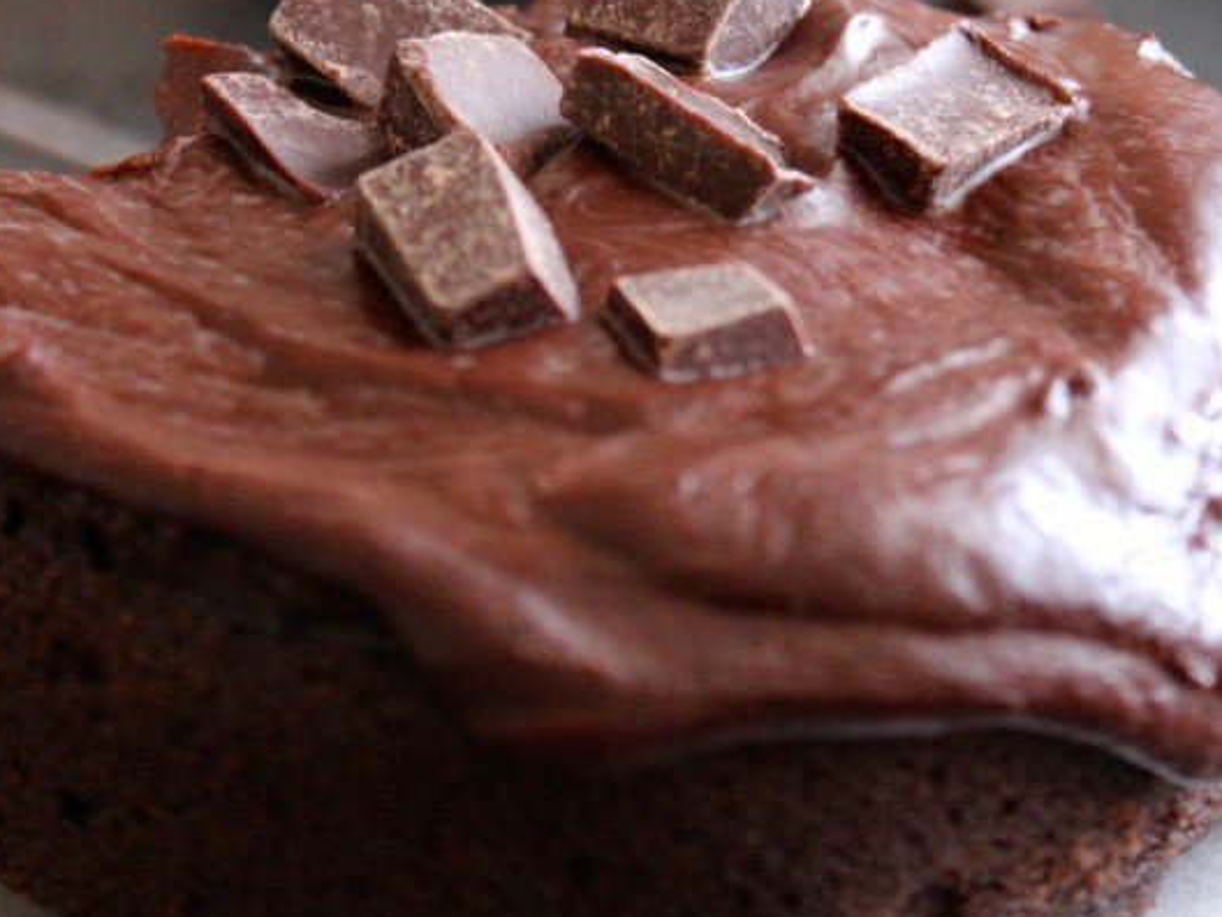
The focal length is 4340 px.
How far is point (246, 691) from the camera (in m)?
0.291
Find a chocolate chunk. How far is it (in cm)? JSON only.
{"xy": [676, 135], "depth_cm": 30.8}
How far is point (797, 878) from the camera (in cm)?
29.3
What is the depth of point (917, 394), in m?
0.295
